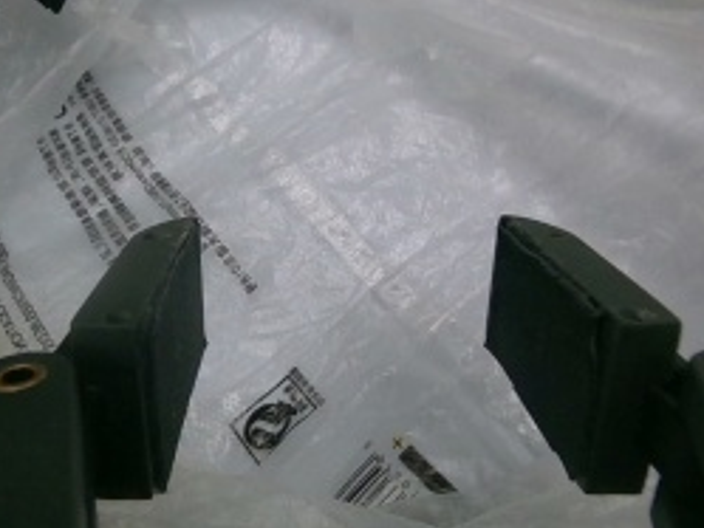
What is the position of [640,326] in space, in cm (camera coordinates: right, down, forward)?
(3.3, 0.7, 7.3)

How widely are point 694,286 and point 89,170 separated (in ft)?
0.582

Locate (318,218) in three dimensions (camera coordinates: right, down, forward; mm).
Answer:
(-10, -13, 177)

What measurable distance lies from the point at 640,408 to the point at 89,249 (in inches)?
6.16

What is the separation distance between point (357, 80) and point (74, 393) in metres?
0.160

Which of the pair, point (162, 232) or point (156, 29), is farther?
point (156, 29)

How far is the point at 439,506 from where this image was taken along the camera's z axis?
0.137m

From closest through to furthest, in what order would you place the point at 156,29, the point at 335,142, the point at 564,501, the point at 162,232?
1. the point at 162,232
2. the point at 564,501
3. the point at 335,142
4. the point at 156,29

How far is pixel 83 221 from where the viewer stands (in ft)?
0.611

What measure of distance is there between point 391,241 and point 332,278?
0.019 metres

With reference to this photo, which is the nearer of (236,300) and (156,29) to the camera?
(236,300)

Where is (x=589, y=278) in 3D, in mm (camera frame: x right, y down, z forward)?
(31, 2, 83)

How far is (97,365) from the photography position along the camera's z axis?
0.070 m

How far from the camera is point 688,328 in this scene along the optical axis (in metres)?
0.150

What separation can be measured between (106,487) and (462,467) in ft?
0.288

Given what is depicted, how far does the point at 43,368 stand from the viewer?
67mm

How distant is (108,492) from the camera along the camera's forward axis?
7.4cm

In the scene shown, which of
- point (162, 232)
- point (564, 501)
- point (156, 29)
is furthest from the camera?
point (156, 29)

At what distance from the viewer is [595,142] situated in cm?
17.9

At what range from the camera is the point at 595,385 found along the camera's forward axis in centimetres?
7.7

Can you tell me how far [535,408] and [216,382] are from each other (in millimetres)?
91

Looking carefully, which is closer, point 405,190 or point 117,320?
point 117,320

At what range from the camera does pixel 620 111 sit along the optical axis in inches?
7.20
